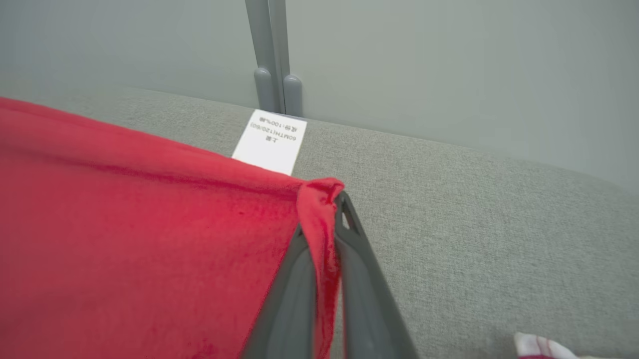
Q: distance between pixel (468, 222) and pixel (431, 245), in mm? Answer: 43 millimeters
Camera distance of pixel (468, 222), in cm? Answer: 20.1 centimeters
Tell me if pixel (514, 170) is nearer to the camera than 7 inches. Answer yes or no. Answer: No
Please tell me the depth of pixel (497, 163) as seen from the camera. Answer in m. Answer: 0.254 meters
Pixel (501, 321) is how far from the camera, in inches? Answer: 6.1 inches
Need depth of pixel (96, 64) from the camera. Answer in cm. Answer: 63.4 centimeters
